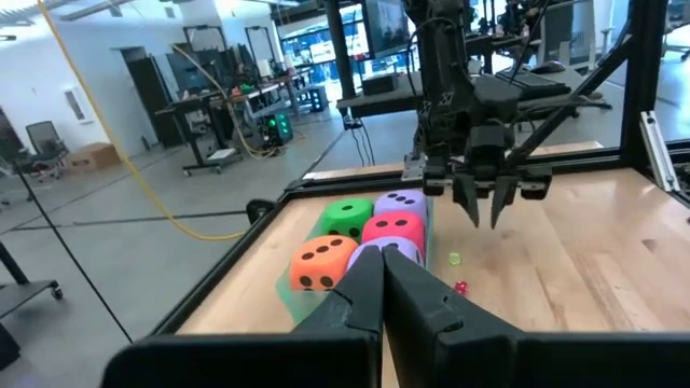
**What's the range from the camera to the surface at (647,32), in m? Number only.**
0.569

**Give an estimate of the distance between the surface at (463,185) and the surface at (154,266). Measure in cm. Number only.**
265.2

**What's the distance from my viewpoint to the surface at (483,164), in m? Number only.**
0.517

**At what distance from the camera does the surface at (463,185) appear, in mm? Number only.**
513

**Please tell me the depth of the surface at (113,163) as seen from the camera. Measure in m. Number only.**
5.917

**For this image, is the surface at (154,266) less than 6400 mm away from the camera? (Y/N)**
Y

